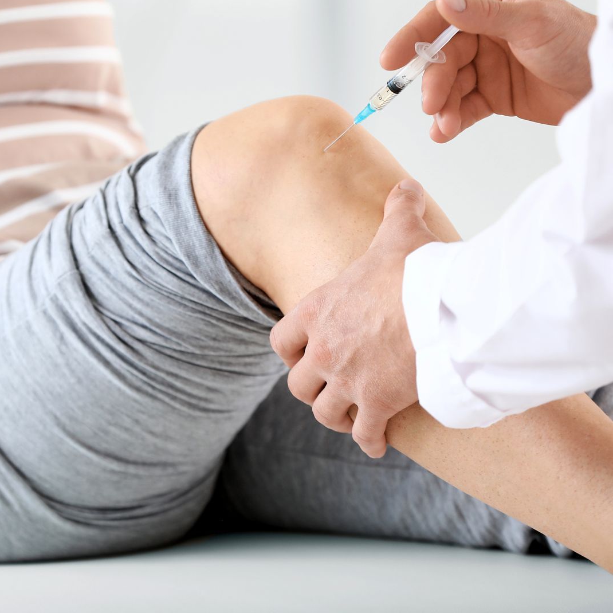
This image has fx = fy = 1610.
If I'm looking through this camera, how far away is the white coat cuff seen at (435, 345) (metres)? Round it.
0.81 m
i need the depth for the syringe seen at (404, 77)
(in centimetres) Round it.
102 cm
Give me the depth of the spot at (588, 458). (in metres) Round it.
0.85 m
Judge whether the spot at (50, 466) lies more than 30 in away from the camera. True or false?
True
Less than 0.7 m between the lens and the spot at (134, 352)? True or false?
False
